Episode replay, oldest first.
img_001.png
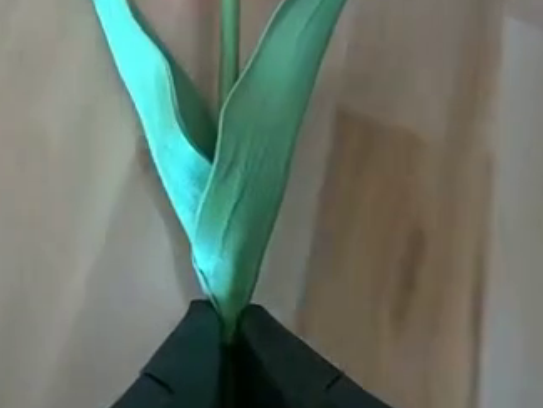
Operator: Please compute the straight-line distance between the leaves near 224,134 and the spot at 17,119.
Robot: 0.042 metres
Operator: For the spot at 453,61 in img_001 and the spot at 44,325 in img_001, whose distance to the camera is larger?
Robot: The spot at 453,61 in img_001
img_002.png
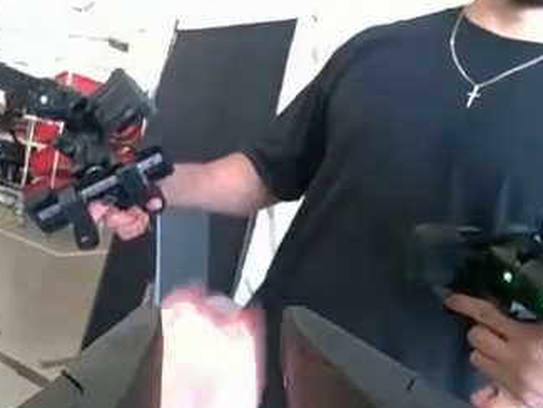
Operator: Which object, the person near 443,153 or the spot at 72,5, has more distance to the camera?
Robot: The spot at 72,5
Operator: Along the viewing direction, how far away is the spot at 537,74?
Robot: 0.581 metres
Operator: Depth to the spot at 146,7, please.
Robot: 3.464 metres
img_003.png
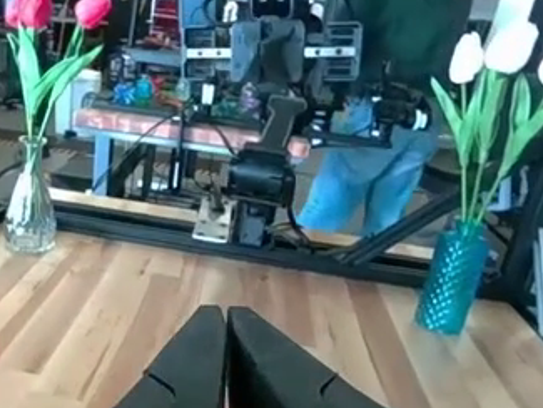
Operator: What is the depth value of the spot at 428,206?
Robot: 0.756 metres
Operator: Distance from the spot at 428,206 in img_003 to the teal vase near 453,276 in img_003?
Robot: 0.129 metres
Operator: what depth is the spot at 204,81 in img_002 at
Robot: 2.152 metres
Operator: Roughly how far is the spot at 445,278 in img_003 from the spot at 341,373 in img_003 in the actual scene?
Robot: 0.191 metres
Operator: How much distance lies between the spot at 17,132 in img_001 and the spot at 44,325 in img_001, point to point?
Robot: 0.039 metres
